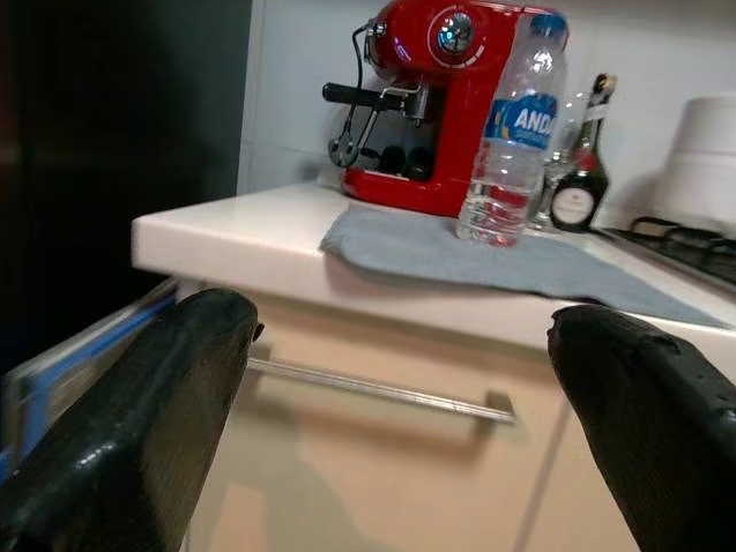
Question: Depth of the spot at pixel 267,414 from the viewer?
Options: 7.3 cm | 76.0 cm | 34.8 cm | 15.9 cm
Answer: 34.8 cm

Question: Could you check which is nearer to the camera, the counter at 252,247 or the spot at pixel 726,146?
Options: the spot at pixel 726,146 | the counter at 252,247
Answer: the counter at 252,247

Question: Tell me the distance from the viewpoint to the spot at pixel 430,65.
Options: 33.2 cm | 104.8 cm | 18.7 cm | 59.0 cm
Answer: 59.0 cm

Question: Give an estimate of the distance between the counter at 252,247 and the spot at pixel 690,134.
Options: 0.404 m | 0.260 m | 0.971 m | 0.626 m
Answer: 0.626 m

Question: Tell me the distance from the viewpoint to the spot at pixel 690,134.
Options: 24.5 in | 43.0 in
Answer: 24.5 in

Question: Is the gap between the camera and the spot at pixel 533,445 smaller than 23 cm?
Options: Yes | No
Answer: No

